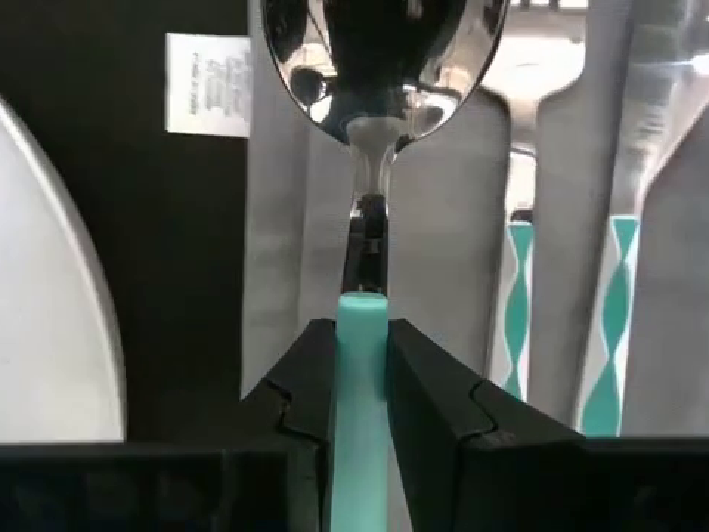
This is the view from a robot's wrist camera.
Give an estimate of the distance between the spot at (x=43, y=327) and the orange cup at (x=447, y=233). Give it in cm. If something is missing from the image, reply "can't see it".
can't see it

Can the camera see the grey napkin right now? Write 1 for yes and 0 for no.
1

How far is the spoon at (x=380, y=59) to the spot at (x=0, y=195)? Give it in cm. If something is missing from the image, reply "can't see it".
10.8 cm

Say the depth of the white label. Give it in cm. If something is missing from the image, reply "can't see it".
12.4 cm

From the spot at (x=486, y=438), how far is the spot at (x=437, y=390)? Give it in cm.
1.4 cm

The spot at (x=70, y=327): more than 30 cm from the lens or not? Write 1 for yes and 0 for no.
0

